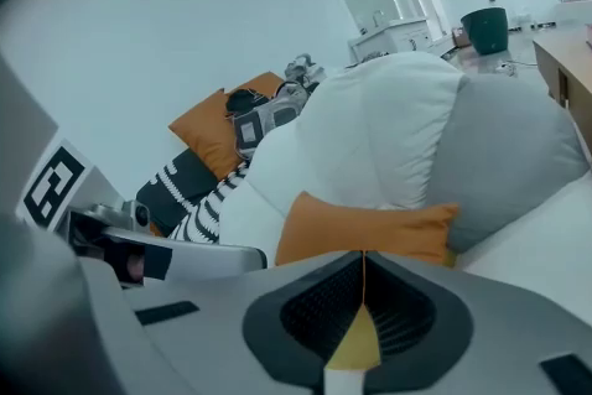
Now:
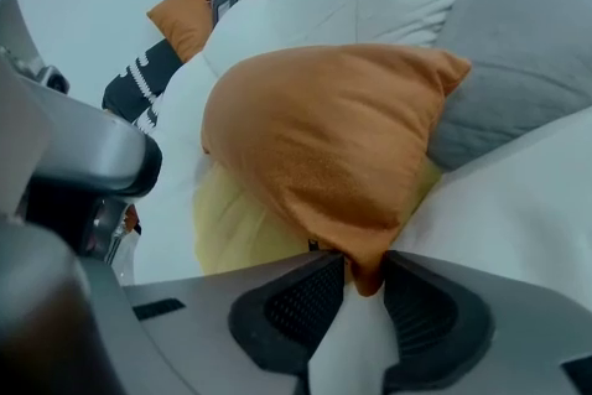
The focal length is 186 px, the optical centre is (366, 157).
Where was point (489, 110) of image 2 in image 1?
[476, 221]
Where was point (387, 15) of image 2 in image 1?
[396, 153]
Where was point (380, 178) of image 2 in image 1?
hidden
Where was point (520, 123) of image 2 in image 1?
[496, 225]
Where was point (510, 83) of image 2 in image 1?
[484, 206]
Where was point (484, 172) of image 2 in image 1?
[479, 260]
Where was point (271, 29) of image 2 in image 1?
[306, 162]
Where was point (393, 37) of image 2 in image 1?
[404, 168]
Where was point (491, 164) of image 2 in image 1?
[482, 254]
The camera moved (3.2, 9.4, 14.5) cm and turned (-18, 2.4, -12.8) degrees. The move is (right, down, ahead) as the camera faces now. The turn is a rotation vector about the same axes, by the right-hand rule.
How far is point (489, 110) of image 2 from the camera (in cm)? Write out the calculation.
Same point in image 1: (476, 221)
Lens distortion: too large to triangulate
Estimated depth ≈ 15.3 cm
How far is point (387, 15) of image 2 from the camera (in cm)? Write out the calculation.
Same point in image 1: (396, 153)
Lens distortion: too large to triangulate
Estimated depth ≈ 23.8 cm
